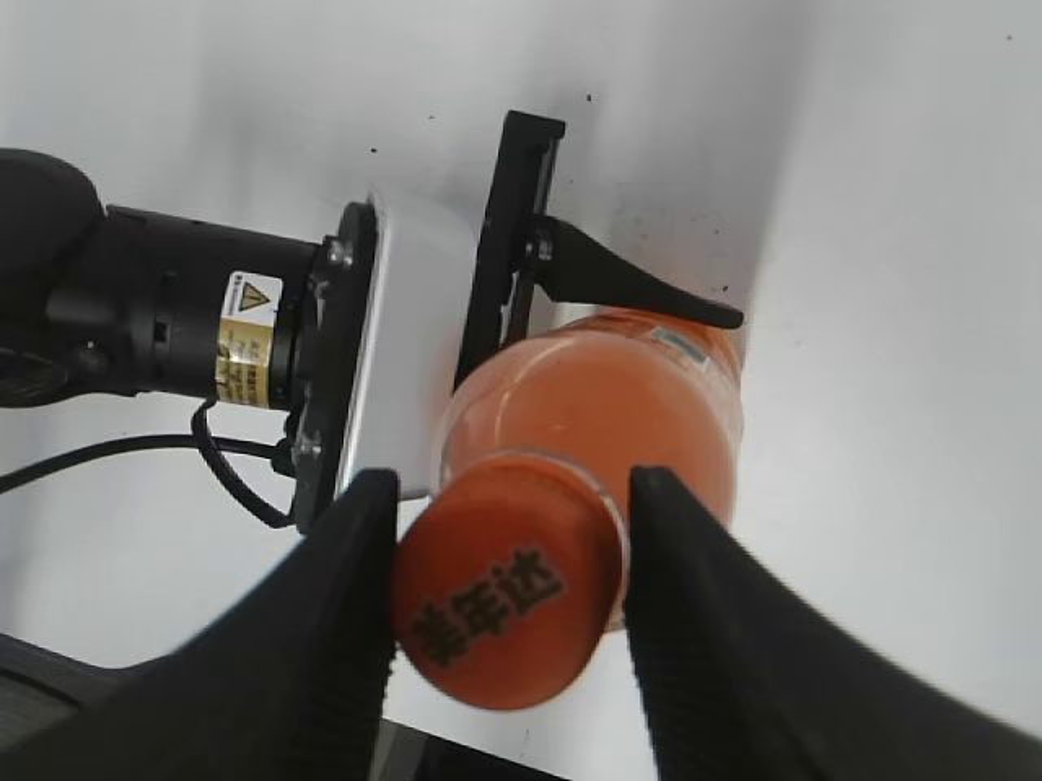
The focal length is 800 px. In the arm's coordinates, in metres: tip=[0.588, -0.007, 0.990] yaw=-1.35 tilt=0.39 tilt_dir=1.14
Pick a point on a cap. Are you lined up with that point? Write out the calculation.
Cap: at (505, 602)
Where the gripper would land: (517, 529)
Error right in the image ≈ 0.004 m
Error up in the image ≈ 0.000 m
Image right, in the arm's axes = (cos(yaw), sin(yaw)) = (cos(-1.35), sin(-1.35)) = (0.219, -0.976)
Image up, in the arm's axes = (-sin(yaw), cos(yaw)) = (0.976, 0.219)
Move = error right × image right + error up × image up = 0.004 × (0.219, -0.976) + 0.000 × (0.976, 0.219) = (0.001, -0.004) m
New position = tip + move = (0.588, -0.007) + (0.001, -0.004) = (0.589, -0.011) m
Distance to move = √(0.001² + (-0.004)²) = 0.004 m
Lined up (within 0.02 m)? 0.004 < 0.02, so yes
